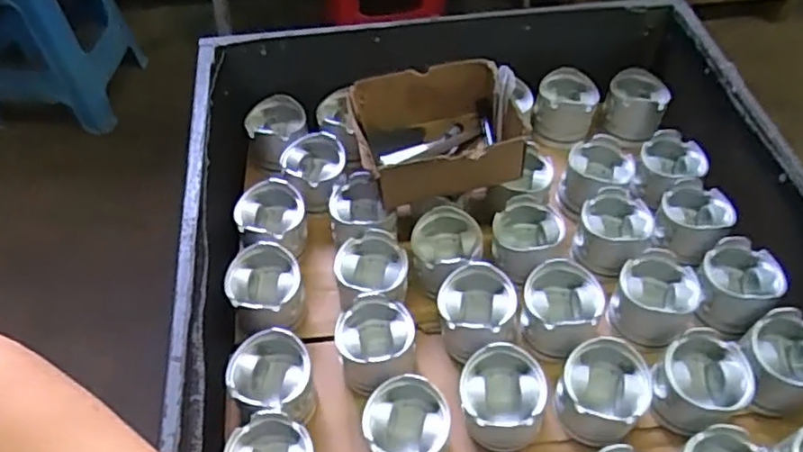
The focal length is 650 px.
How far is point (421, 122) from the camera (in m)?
0.831
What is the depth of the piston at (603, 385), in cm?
73.8
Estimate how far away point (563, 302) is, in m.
0.767
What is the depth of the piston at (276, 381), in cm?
75.4
